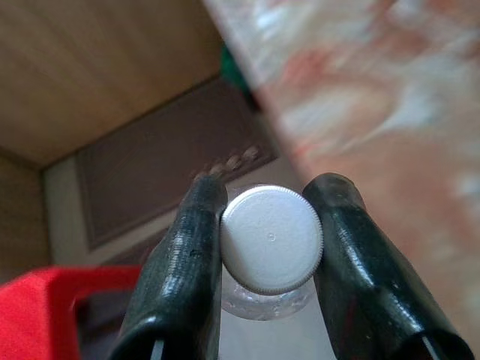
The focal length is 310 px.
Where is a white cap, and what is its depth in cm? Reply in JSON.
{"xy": [272, 236], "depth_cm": 7.7}
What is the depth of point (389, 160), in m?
0.205
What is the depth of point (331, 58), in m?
0.254
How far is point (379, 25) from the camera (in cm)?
25.5
